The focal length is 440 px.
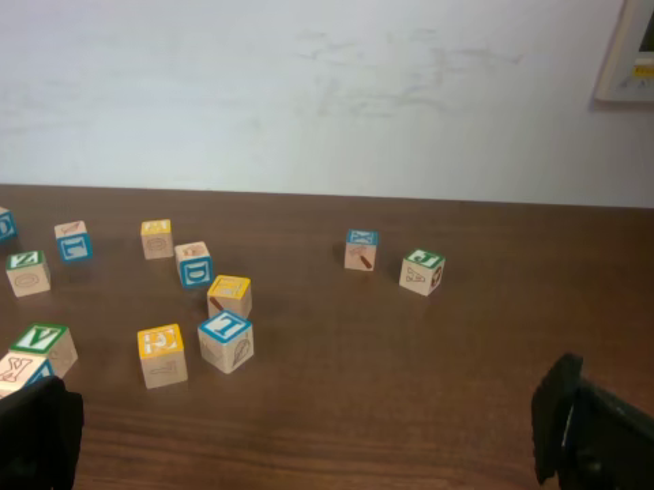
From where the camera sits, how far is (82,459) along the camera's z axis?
259 millimetres

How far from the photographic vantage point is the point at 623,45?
0.54m

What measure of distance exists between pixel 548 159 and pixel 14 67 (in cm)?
73.0

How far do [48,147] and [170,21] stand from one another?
0.26 metres

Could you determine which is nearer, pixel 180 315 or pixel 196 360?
pixel 196 360

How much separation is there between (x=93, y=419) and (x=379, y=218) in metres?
0.41

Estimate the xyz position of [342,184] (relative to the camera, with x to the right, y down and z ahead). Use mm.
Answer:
(21, -87, 641)

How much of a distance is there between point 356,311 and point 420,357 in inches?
2.93

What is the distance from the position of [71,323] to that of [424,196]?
1.583 ft

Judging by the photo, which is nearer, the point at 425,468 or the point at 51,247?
the point at 425,468

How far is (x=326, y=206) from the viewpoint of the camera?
61.4 centimetres

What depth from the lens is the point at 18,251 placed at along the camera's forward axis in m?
0.47

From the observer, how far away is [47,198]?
589 mm

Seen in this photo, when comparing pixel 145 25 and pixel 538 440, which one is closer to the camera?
pixel 538 440

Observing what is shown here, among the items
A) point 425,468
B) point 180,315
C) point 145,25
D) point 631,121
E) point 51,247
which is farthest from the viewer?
point 631,121

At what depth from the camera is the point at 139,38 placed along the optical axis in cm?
53.6

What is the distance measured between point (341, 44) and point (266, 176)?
0.659 feet

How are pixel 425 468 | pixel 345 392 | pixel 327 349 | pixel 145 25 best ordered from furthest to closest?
pixel 145 25 → pixel 327 349 → pixel 345 392 → pixel 425 468

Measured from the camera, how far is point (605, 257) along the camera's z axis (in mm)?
529

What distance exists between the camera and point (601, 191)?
65.4cm

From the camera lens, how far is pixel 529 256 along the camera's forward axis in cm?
52.2

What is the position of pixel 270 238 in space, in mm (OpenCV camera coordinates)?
(-68, -7, 522)

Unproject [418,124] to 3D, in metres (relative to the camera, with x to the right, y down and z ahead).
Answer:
(0.121, -0.161, 0.601)
